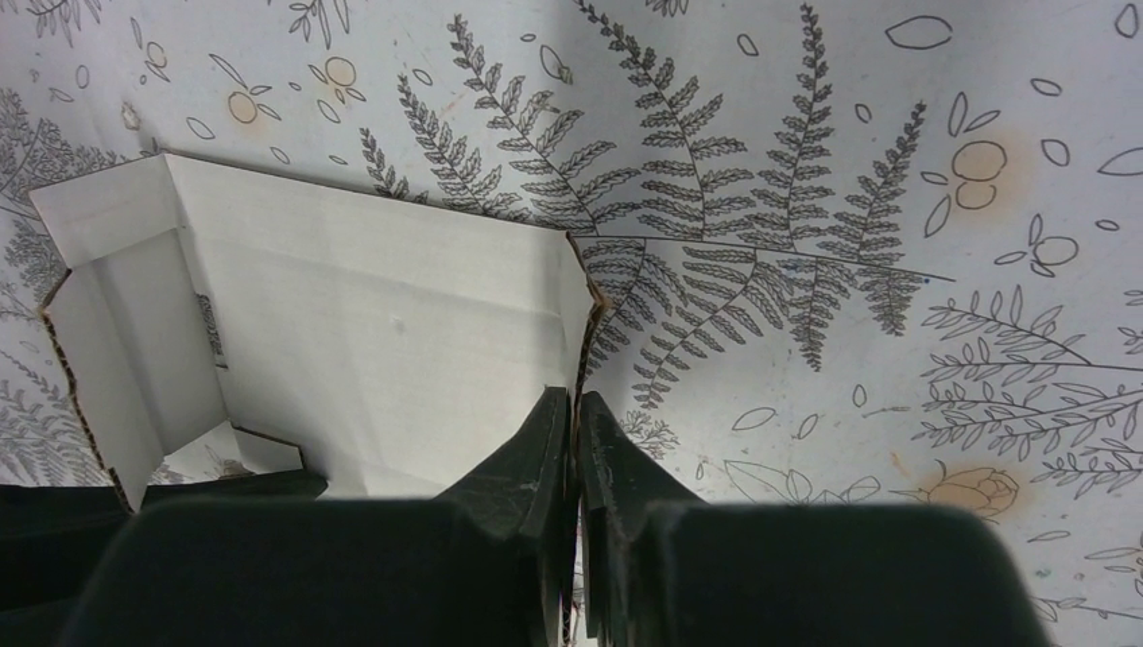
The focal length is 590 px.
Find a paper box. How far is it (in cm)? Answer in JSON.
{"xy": [343, 320], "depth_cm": 17.6}
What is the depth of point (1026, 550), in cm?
14.8
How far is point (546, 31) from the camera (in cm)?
12.1
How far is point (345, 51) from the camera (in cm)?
13.7
